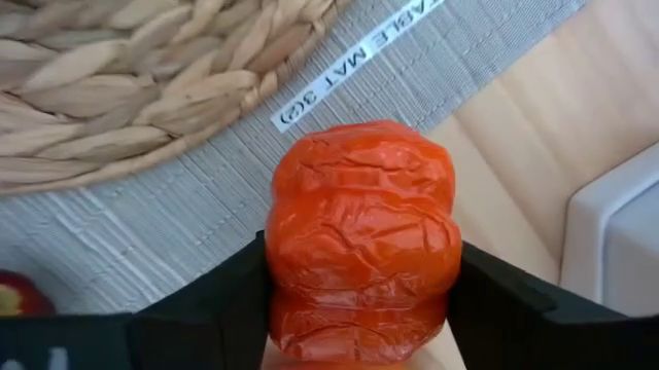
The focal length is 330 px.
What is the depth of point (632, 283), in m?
0.143
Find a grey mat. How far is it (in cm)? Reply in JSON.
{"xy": [164, 222], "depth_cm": 16.1}
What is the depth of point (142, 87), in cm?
13.8
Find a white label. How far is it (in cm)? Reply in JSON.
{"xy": [354, 67], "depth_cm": 15.5}
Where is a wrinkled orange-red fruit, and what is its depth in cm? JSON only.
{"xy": [359, 231], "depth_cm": 7.7}
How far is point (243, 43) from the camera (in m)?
0.138
